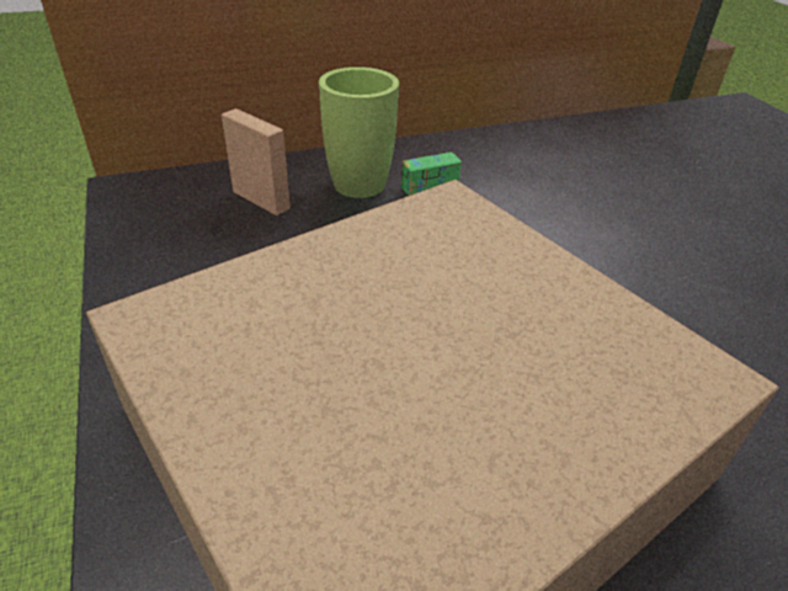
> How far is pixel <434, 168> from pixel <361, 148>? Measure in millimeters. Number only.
74
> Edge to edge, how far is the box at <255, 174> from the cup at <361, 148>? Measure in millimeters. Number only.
43
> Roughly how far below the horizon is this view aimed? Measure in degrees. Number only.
40
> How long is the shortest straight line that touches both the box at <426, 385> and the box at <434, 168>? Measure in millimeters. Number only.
108
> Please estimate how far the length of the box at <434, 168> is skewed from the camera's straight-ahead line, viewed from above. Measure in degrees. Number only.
65
